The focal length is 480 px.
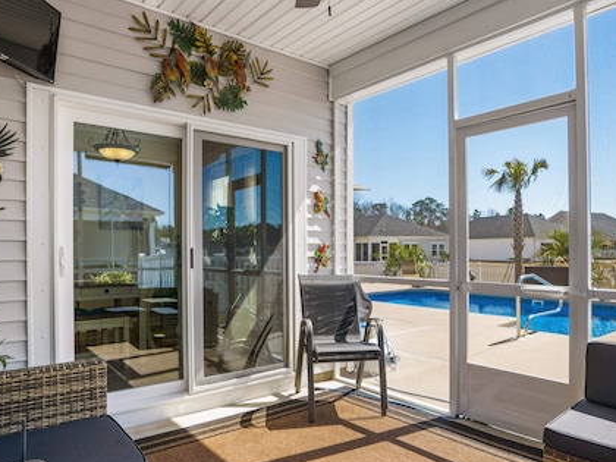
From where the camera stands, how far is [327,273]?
4591 millimetres

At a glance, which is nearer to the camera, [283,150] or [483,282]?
[483,282]

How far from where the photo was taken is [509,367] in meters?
3.19

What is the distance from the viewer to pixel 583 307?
284 centimetres

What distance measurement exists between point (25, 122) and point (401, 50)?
2785 mm

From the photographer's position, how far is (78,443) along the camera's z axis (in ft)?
6.40

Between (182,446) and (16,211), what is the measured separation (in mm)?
1762

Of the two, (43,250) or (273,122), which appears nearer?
(43,250)

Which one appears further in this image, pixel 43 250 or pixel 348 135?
pixel 348 135

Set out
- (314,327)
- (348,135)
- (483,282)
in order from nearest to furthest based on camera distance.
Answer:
(483,282)
(314,327)
(348,135)

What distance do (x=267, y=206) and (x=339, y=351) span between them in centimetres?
145

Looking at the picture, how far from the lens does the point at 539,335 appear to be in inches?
121

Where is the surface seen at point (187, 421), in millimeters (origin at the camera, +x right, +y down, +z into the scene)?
(-868, 1377, 3411)

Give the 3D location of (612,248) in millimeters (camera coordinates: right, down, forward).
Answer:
(1812, 106, 2745)

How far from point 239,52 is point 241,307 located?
210 centimetres

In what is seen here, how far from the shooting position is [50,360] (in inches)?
118

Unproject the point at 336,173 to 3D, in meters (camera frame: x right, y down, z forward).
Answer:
(0.29, -0.56, 4.69)

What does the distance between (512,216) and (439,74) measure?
135cm

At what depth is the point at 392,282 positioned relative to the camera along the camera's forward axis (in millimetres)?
4163

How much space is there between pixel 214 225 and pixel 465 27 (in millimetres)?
2408

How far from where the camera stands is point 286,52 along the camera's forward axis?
4.31 m

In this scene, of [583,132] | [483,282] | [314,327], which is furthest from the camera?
[314,327]

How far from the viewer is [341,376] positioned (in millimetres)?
4503
